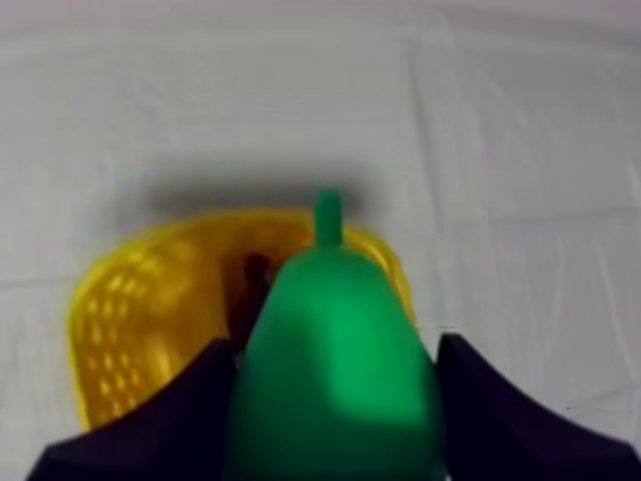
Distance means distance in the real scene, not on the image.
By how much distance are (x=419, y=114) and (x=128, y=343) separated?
0.921ft

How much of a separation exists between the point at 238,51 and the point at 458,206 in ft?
0.709

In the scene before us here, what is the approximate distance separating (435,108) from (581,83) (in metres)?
0.179

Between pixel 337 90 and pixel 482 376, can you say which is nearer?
pixel 482 376

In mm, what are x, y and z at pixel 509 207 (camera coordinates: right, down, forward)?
(158, -28, 396)

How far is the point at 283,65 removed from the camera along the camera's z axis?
0.380m

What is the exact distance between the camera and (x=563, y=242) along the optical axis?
15.80 inches

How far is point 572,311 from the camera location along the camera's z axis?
1.286ft

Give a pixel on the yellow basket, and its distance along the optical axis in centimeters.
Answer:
(123, 320), 26.3 centimeters

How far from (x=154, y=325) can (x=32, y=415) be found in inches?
5.12

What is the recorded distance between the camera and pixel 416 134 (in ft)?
1.282

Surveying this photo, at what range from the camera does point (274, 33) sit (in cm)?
38.3

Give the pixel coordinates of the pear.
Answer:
(334, 385)

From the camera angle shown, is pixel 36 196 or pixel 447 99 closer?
pixel 36 196

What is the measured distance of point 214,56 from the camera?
37.1 centimetres

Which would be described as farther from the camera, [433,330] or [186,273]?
[433,330]

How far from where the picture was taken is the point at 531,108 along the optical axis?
1.372ft

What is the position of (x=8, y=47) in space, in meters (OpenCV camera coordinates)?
(-0.268, -0.162, 0.340)

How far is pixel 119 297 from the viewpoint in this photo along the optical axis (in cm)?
25.2
